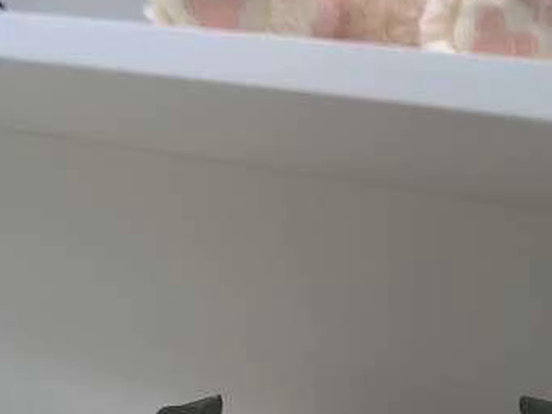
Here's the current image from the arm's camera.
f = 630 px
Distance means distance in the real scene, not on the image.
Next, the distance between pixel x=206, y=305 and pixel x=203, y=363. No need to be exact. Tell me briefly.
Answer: They're about 44 mm apart.
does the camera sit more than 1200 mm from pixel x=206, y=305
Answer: No
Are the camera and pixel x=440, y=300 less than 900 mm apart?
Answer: Yes
